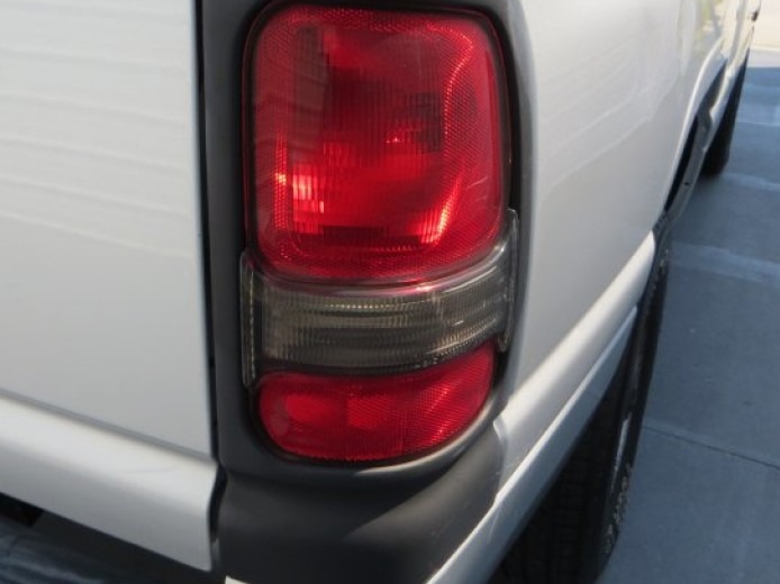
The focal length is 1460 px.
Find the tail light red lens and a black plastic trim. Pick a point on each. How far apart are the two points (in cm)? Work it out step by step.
Tail light red lens: at (374, 228), depth ≈ 136.8 cm
Black plastic trim: at (266, 485), depth ≈ 143.5 cm
Difference across the image ≈ 27.3 cm
Depth difference = 143.5 - 136.8 = 6.7 cm
Total distance = sqrt(difference across the image^2 + depth difference^2) = sqrt(27.3^2 + 6.7^2) = 28.1 cm
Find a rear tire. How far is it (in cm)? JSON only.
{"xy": [595, 470], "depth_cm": 203.8}
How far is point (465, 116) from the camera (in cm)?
136.3
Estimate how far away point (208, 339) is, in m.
1.41
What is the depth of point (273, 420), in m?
1.42
